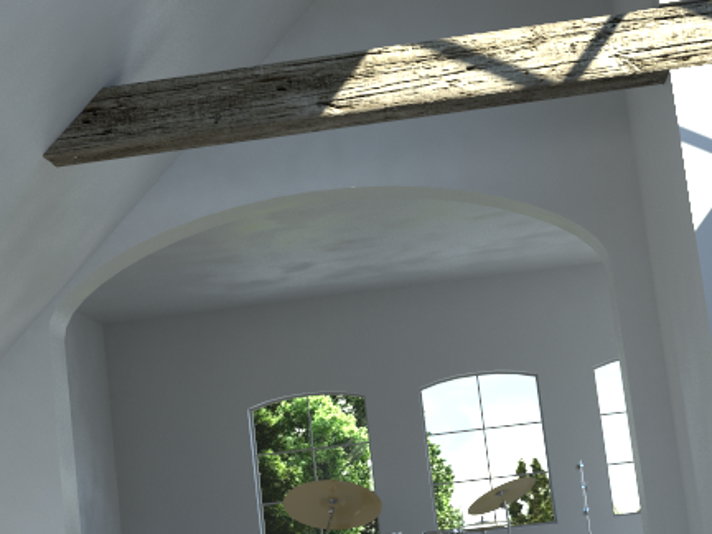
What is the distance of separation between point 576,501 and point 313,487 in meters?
3.19

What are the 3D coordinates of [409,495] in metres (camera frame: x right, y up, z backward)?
(0.42, -1.81, -11.53)

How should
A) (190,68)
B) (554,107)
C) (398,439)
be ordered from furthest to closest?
(398,439) > (554,107) > (190,68)

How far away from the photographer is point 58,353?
22.4 feet

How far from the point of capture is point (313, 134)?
22.1 ft

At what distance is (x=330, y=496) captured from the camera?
29.8 feet

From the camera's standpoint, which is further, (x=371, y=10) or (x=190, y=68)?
(x=371, y=10)

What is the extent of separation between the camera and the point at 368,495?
29.6 feet

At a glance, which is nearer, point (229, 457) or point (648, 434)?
point (648, 434)

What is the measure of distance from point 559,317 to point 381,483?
1940 mm

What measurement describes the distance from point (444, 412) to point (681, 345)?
5927 millimetres

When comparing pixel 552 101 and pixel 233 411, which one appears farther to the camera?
pixel 233 411

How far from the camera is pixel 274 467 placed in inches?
463

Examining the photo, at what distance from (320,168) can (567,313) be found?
17.6 ft

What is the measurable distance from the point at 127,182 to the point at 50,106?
120cm

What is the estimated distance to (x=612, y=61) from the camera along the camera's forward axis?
5391 millimetres

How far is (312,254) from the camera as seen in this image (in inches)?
394

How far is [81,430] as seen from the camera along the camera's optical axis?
428 inches

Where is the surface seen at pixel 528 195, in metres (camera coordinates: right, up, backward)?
(0.77, 0.32, -6.61)

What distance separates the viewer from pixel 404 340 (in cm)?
1174

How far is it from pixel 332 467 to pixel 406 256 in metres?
2.17

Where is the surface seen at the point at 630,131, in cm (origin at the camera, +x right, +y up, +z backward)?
(123, 61, -662)

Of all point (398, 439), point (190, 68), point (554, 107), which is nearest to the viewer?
point (190, 68)
